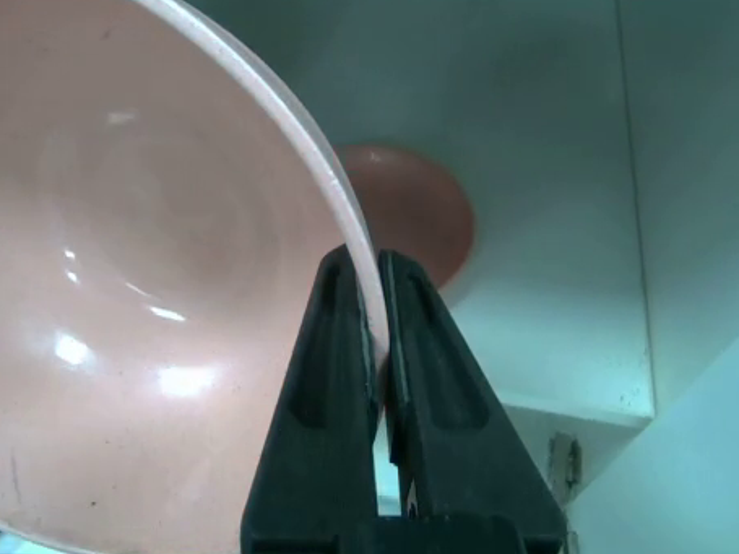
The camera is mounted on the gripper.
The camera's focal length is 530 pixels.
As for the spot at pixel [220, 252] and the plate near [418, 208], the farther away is the plate near [418, 208].
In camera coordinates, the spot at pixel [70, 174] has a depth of 0.145 m.
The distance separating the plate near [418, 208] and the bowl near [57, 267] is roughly 0.278 m.
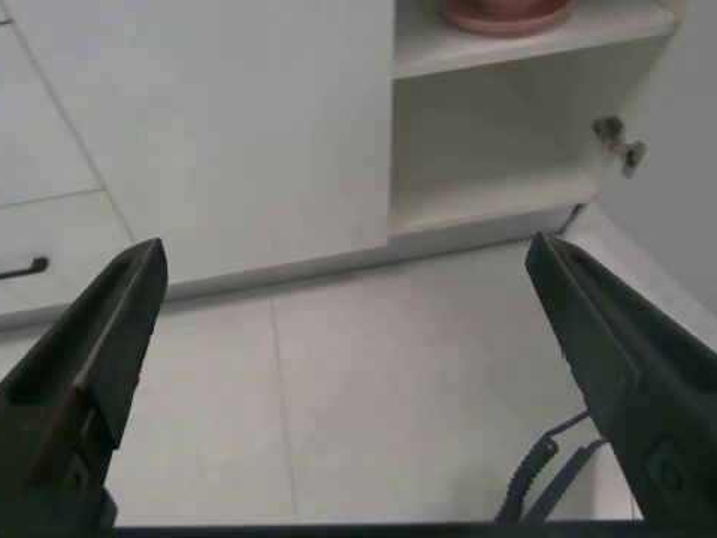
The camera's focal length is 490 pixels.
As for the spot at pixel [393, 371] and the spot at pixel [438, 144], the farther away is the spot at pixel [438, 144].
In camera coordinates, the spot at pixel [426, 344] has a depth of 0.842 m.
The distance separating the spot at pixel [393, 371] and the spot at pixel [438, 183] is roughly 0.344 m.
